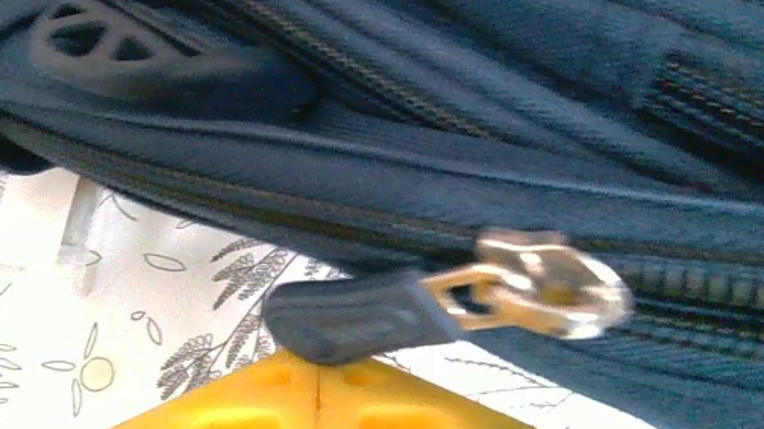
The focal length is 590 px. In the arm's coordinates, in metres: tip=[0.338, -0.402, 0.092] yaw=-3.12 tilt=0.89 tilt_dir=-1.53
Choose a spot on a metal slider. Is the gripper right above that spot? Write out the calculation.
Metal slider: pixel (546, 282)
Going straight down, the gripper lands at: (318, 374)
Error right in the picture ≈ 0.023 m
Error up in the picture ≈ 0.005 m
Picture right, in the arm's axes = (cos(yaw), sin(yaw)) = (cos(-3.12), sin(-3.12)) = (-1.000, -0.022)
Picture up, in the arm's axes = (-sin(yaw), cos(yaw)) = (0.022, -1.000)
Move = error right × picture right + error up × picture up = 0.023 × (-1.000, -0.022) + 0.005 × (0.022, -1.000) = (-0.023, -0.006) m
Goal = tip + move = (0.338, -0.402) + (-0.023, -0.006) = (0.315, -0.408) m
Distance to move = √((-0.023)² + (-0.006)²) = 0.024 m
Lined up (within 0.02 m)? 0.024 ≥ 0.02, so no
